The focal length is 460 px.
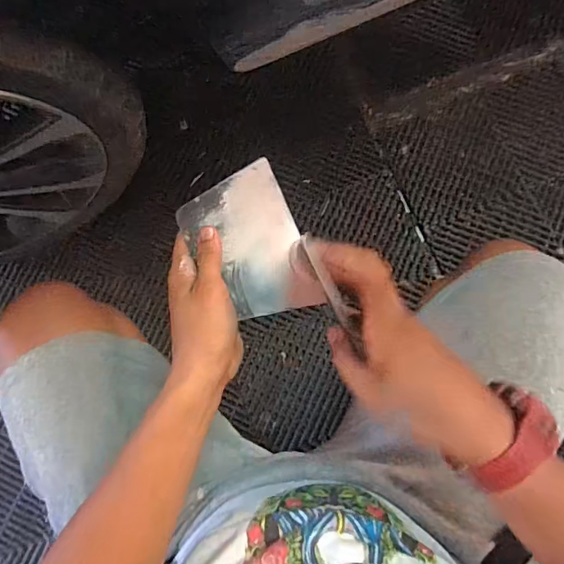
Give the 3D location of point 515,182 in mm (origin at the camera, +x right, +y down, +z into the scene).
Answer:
(425, -187, 879)

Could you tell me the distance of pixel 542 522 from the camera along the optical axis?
347 mm

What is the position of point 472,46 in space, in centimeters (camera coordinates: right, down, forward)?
(36.2, -45.5, 89.3)

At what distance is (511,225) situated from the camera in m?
0.872

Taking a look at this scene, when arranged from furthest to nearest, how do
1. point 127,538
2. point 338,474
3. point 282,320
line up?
point 282,320
point 338,474
point 127,538

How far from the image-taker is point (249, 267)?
41.4 cm

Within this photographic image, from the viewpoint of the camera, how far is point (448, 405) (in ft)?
1.088

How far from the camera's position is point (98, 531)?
0.346 m

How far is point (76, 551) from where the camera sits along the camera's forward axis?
0.337 metres

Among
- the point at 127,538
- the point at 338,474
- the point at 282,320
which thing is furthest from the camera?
the point at 282,320

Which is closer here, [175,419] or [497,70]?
[175,419]

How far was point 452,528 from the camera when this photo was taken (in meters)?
0.478

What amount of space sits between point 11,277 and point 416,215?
77.9 cm

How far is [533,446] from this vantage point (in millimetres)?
330

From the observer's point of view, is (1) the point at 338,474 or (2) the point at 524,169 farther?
(2) the point at 524,169

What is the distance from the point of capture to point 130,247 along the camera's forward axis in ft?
2.929

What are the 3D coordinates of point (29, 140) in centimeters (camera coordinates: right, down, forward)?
(-30.1, -16.9, 51.2)

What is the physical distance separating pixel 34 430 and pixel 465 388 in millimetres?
404

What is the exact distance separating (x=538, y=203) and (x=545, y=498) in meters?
0.667

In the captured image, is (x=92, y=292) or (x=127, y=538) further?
(x=92, y=292)

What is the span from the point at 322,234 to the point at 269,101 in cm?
27.0

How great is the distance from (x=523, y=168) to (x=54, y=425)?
0.873 m
